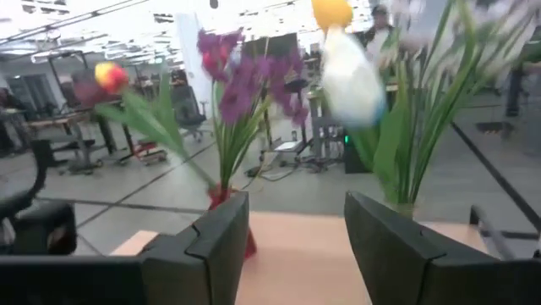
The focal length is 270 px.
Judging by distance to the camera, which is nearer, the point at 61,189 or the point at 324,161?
the point at 324,161

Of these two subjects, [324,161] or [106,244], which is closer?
[106,244]

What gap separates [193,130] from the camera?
5.257 meters

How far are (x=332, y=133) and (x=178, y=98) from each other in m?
3.157

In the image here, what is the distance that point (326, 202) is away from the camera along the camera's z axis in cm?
246.9

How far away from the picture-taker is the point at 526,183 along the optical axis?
7.435 ft

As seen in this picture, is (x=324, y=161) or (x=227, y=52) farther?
(x=324, y=161)

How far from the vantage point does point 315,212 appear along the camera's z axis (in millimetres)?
2346

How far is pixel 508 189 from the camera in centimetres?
222.8

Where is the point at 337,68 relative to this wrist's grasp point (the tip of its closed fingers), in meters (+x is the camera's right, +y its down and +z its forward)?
(0.033, -0.075, 0.073)

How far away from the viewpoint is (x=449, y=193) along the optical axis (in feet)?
7.532

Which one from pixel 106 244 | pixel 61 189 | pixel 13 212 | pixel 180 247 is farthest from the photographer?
pixel 61 189

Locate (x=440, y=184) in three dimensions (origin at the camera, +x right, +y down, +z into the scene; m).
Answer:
(1.528, 0.275, 2.461)

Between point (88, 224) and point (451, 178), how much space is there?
3.543 m

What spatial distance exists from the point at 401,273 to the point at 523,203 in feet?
8.904

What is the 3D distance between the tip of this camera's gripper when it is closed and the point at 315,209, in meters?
2.342

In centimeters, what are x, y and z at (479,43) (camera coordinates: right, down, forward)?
(14.7, -7.8, 19.3)

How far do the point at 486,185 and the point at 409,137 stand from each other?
8.924 feet

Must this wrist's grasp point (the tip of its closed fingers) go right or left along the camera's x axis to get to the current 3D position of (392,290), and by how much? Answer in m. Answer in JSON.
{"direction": "right", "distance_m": 0.021}

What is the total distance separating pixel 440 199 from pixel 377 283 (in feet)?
8.437

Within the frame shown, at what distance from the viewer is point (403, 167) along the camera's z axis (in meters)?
0.232

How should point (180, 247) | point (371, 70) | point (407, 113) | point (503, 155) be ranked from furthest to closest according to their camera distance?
point (503, 155)
point (407, 113)
point (371, 70)
point (180, 247)

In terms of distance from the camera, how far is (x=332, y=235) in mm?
410

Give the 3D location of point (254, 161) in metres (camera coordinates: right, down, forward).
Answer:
(-0.227, 0.103, 3.711)

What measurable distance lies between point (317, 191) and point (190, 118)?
11.218ft

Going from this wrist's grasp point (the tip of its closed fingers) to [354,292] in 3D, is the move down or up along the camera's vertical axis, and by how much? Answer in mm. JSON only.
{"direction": "down", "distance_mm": 138}

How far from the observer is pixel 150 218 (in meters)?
2.640
